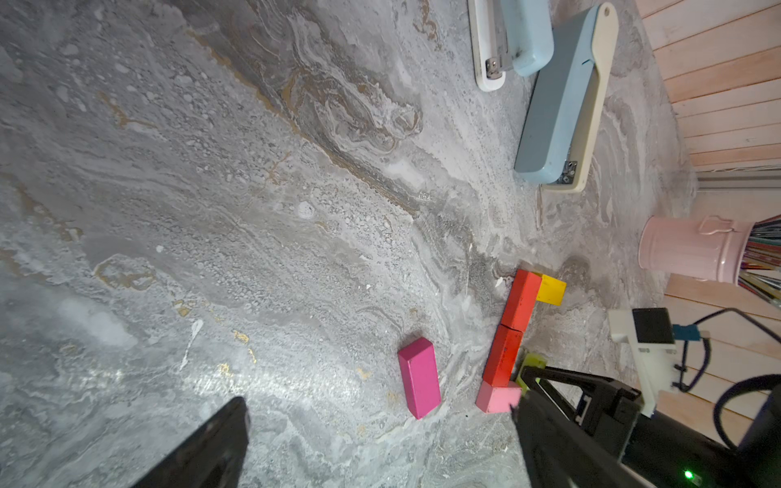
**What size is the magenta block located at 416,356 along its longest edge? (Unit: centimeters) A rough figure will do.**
Roughly 6 cm.

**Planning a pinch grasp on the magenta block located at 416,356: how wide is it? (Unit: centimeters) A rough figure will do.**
That'd be about 3 cm.

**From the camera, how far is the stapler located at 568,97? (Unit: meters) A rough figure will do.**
The camera is 0.24 m from the stapler located at 568,97.

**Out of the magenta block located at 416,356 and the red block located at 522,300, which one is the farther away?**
The red block is more distant.

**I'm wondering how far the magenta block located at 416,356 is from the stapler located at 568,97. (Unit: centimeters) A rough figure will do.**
Around 25 cm.

